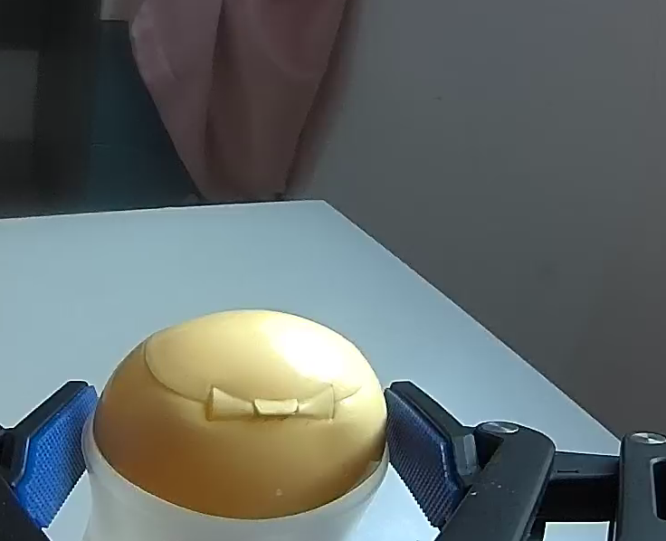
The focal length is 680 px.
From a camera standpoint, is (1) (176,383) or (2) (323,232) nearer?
(1) (176,383)

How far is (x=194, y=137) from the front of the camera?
1490mm

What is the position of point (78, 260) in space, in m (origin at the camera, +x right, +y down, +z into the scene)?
(-0.197, -0.007, 0.491)

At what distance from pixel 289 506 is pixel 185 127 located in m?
1.43

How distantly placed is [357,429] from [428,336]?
1.310 ft

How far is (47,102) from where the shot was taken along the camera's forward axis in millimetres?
1749

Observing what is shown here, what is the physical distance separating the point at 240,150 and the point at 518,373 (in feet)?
3.76

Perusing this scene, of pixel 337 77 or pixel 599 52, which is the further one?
pixel 337 77

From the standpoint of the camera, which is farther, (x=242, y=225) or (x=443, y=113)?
(x=443, y=113)

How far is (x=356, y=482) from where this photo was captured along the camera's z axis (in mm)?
127

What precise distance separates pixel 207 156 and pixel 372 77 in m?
0.45

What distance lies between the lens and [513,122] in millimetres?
1061

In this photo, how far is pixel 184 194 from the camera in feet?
5.15

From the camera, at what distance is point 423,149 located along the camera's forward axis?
1.25m

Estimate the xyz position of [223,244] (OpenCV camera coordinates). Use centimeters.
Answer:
(-9.4, -2.2, 56.6)

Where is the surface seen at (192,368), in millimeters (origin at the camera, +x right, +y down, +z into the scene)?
(-26, 19, 122)

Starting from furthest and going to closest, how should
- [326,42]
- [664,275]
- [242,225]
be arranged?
[326,42] → [664,275] → [242,225]

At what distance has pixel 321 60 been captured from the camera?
1429mm

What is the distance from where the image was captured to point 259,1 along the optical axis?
136.8cm

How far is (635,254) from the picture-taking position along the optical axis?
891mm

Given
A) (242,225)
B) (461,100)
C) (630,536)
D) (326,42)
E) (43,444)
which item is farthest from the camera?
(326,42)

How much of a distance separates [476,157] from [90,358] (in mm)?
880

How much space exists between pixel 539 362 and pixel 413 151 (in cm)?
47.8
